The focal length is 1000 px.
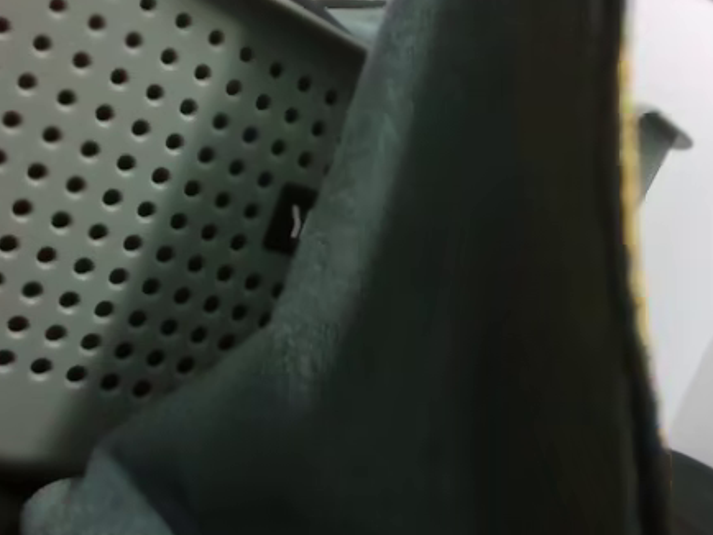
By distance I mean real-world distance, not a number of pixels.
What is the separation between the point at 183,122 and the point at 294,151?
37 millimetres

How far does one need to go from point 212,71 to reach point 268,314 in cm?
7.9

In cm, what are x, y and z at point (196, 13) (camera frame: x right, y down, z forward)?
(-4.2, -6.7, 27.0)

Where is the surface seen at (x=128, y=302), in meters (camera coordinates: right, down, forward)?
(-0.064, 0.010, 0.287)

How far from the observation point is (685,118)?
83.4 cm

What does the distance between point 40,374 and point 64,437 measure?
22 mm

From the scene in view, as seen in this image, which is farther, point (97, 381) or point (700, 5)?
point (700, 5)

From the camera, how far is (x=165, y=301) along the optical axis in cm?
29.4

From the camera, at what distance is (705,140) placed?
33.77 inches

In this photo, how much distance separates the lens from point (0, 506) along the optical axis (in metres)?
0.282

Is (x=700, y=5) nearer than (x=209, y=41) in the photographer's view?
No

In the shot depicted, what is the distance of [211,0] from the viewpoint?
271 mm

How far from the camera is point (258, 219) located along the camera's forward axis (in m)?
0.302

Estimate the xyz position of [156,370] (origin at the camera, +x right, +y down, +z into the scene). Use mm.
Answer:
(-59, 31, 300)

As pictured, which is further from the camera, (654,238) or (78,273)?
(654,238)

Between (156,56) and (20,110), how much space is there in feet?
0.123

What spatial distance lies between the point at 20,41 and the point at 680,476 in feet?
2.339

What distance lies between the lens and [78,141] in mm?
265

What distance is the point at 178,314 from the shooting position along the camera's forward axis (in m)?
0.297

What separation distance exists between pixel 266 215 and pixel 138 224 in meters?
0.040

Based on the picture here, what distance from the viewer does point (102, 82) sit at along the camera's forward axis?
0.863ft
